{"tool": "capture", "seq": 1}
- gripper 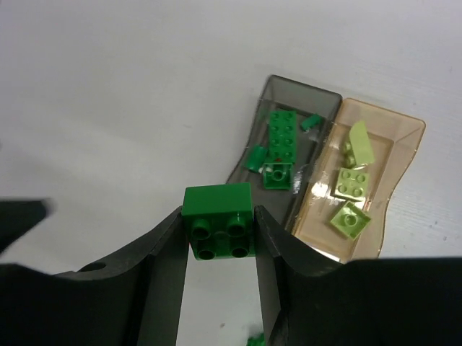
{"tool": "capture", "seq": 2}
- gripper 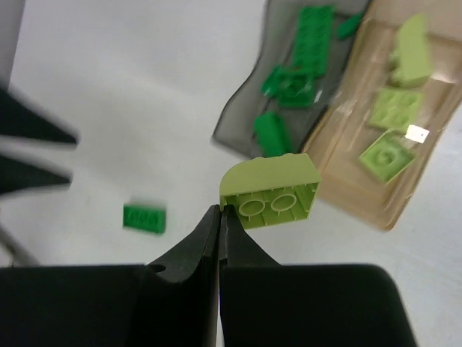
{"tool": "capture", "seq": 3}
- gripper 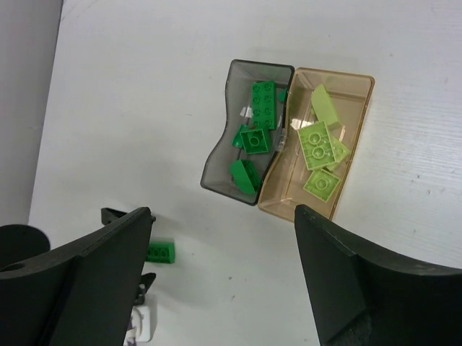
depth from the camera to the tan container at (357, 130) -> 12.8 inches
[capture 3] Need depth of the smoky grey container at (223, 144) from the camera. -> 14.7 inches
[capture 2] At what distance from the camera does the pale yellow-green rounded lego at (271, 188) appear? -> 5.3 inches
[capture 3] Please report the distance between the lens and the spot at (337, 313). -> 3.6 inches
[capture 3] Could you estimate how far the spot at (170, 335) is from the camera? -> 18.1 inches
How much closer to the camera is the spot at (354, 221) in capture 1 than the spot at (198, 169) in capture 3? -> 5.0 inches
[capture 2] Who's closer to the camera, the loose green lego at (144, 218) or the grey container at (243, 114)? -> the grey container
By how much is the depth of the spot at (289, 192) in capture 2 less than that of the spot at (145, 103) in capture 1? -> 10.0 inches
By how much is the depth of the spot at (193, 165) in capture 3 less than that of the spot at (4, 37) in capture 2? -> 4.3 inches
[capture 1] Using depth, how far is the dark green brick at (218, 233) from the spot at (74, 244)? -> 13.1 inches
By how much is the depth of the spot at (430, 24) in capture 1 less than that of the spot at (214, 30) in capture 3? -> 3.3 inches
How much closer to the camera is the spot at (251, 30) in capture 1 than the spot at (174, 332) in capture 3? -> 2.9 inches
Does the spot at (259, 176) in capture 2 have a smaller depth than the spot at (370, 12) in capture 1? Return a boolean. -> true
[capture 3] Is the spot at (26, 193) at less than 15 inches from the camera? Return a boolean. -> false
